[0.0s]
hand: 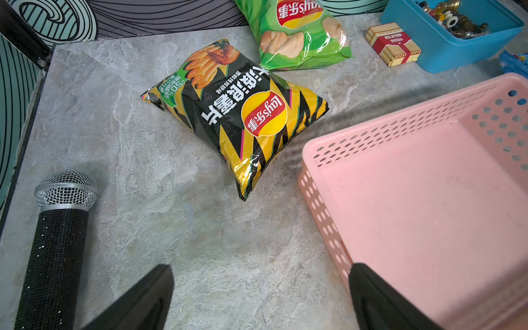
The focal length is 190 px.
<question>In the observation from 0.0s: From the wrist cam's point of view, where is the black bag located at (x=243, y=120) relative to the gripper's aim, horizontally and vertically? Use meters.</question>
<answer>Shift 0.021 m left and 0.035 m up.</answer>
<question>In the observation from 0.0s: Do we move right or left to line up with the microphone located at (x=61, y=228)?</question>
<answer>It's left for the microphone located at (x=61, y=228).</answer>
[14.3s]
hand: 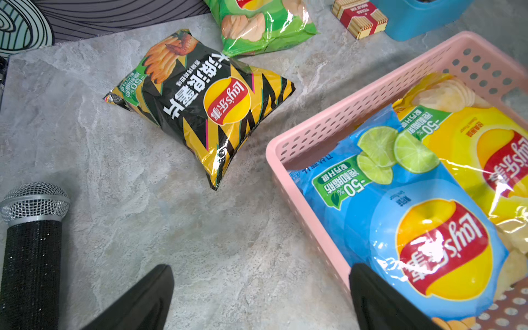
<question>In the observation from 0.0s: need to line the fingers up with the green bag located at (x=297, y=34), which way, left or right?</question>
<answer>Easy: right.</answer>
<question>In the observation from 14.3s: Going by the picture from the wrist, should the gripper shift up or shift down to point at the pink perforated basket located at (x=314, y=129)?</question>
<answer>Move the hand up.</answer>
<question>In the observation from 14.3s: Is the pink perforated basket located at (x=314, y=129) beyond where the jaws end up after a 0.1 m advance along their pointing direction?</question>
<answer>yes</answer>
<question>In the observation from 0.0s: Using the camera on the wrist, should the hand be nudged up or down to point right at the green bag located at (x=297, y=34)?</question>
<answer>Up, in the camera frame.</answer>
